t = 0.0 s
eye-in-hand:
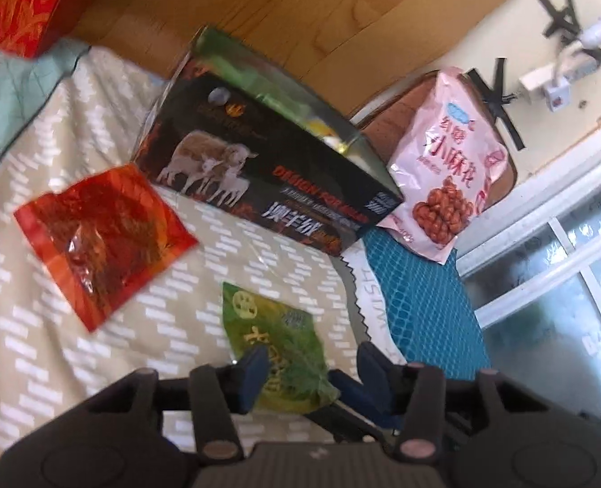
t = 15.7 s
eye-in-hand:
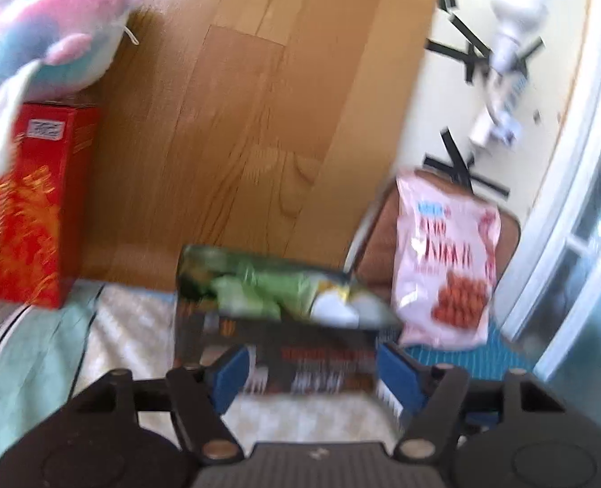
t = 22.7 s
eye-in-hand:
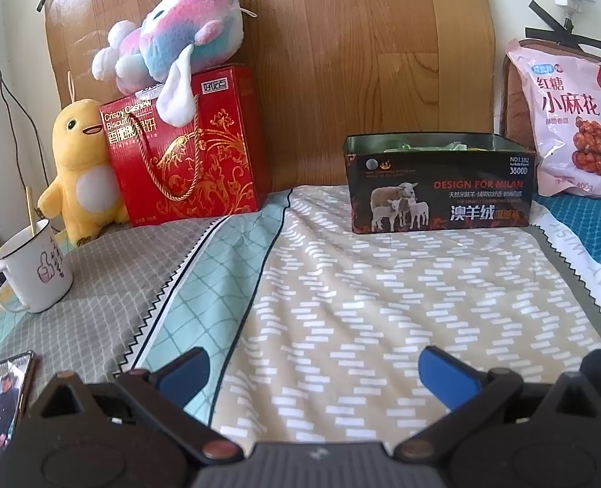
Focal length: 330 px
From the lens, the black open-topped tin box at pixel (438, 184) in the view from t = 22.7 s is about 30 cm away.
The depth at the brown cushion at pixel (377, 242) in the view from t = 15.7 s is 47 cm.
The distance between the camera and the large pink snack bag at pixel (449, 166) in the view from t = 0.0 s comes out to 39 cm.
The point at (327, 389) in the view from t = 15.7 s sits 28 cm from the camera.
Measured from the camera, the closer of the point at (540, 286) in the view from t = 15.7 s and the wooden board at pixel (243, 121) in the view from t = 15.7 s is the wooden board at pixel (243, 121) in the view from t = 15.7 s.
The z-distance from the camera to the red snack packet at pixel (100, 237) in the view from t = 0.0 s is 14 cm.
